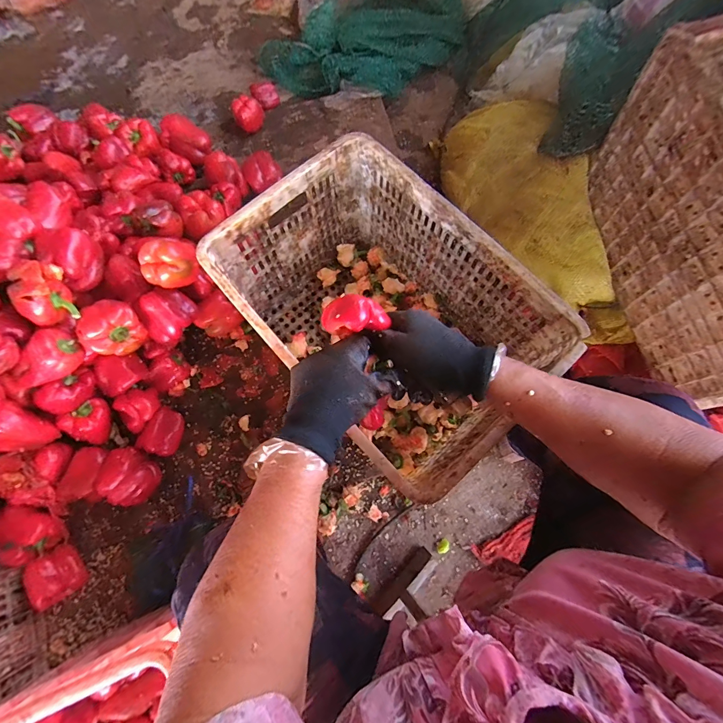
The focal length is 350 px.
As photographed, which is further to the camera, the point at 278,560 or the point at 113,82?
the point at 113,82

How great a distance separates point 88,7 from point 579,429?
5.771 feet

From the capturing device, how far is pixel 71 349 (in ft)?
1.983

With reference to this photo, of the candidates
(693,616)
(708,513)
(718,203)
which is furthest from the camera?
(718,203)

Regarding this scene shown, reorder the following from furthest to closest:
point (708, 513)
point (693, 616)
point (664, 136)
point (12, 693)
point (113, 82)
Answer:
point (113, 82) > point (12, 693) > point (664, 136) > point (708, 513) > point (693, 616)

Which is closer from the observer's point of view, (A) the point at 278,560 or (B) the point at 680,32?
(A) the point at 278,560

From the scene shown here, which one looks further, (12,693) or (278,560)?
(12,693)

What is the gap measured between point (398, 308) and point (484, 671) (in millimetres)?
664

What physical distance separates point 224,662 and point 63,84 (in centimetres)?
148.7

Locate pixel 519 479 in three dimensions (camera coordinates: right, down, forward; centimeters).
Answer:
(32.5, 24.2, 72.5)

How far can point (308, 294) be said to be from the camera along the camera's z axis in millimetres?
824

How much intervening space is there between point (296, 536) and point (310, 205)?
1.896ft

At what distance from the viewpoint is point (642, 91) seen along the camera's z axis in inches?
21.56

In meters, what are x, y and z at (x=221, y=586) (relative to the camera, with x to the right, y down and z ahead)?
(-0.098, 0.156, 0.245)

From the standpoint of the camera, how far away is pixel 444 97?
1.022m

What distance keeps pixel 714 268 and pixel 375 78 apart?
911 mm

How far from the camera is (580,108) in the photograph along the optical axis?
2.150ft

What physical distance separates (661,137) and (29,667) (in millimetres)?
1370

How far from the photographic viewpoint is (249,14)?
109.2cm

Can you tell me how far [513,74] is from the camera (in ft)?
2.794

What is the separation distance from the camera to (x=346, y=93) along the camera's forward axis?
38.65 inches

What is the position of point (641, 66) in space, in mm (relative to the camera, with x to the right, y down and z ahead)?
(433, -457, 545)

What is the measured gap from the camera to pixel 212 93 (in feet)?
3.341
